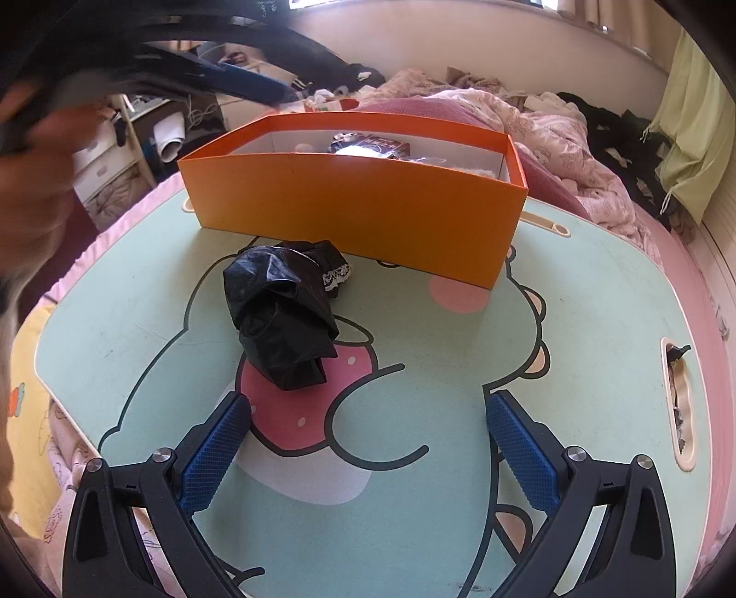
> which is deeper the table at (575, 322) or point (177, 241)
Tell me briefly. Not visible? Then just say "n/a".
Point (177, 241) is the more distant one.
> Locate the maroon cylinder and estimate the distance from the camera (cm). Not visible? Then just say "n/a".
n/a
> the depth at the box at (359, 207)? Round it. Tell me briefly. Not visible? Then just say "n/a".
16 centimeters or so.
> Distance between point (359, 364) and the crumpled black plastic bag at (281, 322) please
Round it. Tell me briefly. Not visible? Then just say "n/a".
Around 5 centimeters, point to point.
